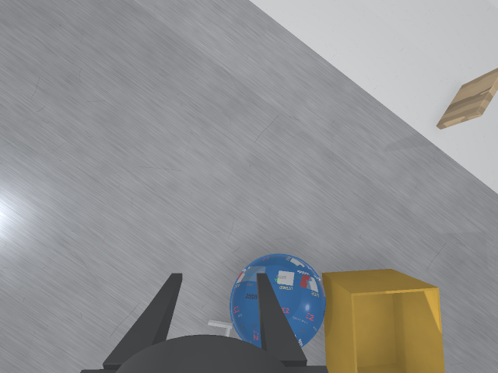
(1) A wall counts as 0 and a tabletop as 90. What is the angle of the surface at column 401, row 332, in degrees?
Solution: 0 deg
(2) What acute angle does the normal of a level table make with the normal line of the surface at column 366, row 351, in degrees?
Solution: 0 deg
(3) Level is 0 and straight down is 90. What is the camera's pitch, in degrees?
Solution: 83 deg
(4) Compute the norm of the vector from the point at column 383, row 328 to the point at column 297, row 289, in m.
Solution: 0.120 meters
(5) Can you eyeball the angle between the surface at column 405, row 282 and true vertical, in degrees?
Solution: 0 deg
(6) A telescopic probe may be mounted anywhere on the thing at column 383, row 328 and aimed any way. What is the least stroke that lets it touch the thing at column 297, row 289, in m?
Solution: 0.010 meters
